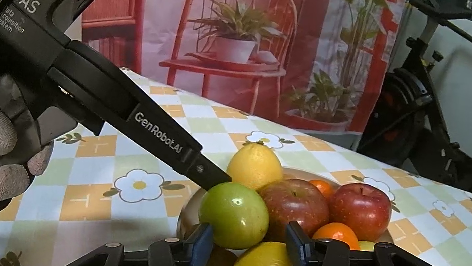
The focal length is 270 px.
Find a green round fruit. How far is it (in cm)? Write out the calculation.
Position in the image: (237, 214)
Edges: (214, 186), (254, 244)
Apparent size = sqrt((254 - 214)^2 + (244 - 186)^2) = 70 px
True size ≈ 4.0 cm
Distance from the camera = focal length * true size / apparent size = 270 * 4.0 / 70 = 15.4 cm
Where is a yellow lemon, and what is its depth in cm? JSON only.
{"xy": [255, 166], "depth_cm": 23.6}
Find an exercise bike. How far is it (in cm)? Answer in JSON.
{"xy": [396, 135], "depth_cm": 114.9}
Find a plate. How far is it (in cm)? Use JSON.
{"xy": [189, 214], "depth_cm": 22.1}
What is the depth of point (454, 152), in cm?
75.9
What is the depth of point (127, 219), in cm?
23.0
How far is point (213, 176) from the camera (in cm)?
15.1
